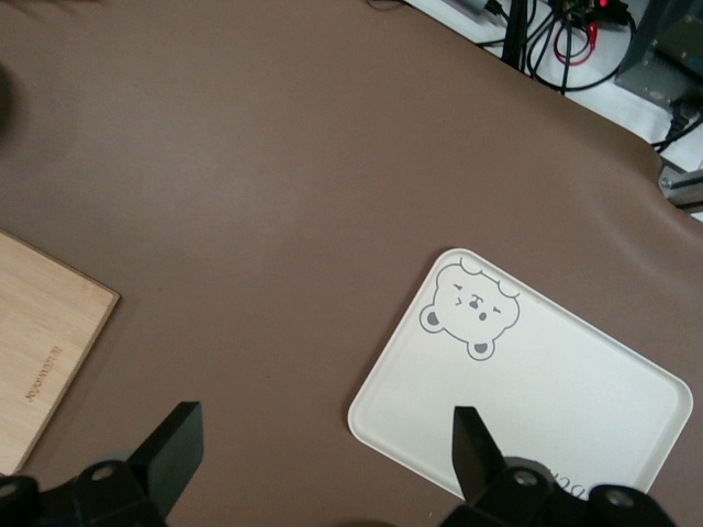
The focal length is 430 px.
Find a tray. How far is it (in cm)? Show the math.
Pixel: (567, 400)
Edge pixels: (393, 333), (651, 484)
Size in the image = √((651 − 393)² + (484 − 333)²) = 299 px
True size ≈ 38.3 cm
Distance = focal length × true size ÷ size in the image = 430 × 38.3 ÷ 299 = 55.1 cm
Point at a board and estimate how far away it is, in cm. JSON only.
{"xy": [55, 310], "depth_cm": 49.1}
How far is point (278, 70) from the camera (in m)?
0.521
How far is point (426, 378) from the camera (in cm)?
52.3
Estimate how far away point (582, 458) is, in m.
0.531
